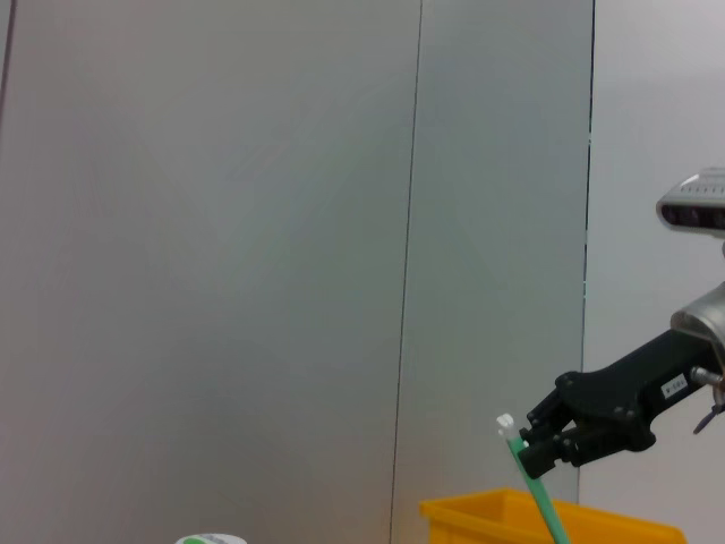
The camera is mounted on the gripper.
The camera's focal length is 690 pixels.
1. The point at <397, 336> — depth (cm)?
Depth: 70 cm.
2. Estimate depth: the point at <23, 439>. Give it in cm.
44 cm or so.
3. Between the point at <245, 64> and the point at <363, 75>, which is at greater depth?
The point at <363, 75>, it's more distant.
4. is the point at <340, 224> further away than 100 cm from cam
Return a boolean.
false
